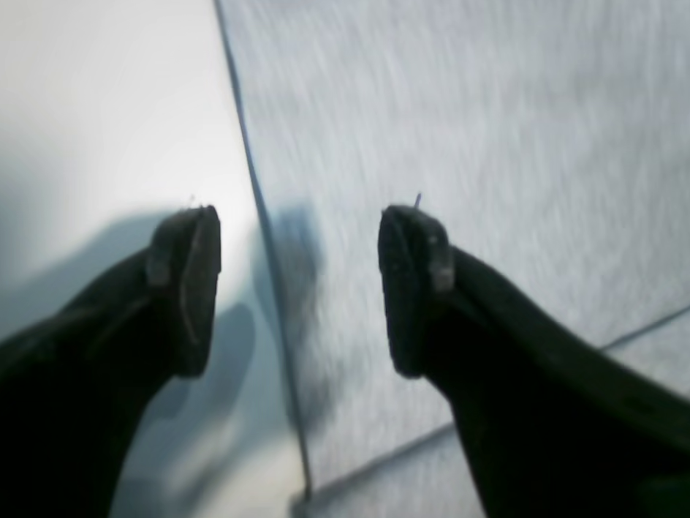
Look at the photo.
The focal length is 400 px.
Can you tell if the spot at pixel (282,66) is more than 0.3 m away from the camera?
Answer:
No
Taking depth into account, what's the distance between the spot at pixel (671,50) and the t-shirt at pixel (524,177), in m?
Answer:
0.15 m
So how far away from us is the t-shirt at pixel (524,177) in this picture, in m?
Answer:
0.20 m
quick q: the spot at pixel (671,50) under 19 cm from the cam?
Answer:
No
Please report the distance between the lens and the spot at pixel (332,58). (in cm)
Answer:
16 cm
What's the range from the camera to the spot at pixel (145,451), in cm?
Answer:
13 cm
